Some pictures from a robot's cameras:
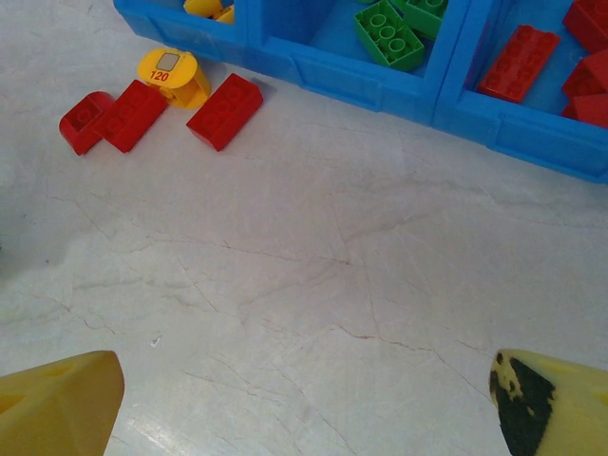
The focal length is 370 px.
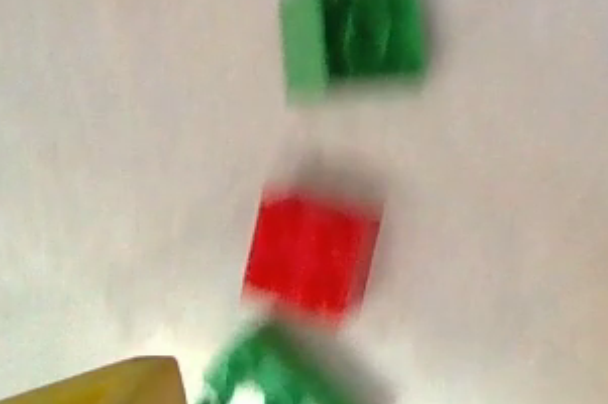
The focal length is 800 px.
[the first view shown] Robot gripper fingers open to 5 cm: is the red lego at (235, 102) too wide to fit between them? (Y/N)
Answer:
N.
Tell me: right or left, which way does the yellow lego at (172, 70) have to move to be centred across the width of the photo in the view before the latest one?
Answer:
Right.
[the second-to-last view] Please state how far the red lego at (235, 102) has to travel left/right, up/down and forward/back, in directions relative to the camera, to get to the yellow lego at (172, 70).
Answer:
Left by 5.9 cm; up by 3.3 cm; forward by 1.4 cm.
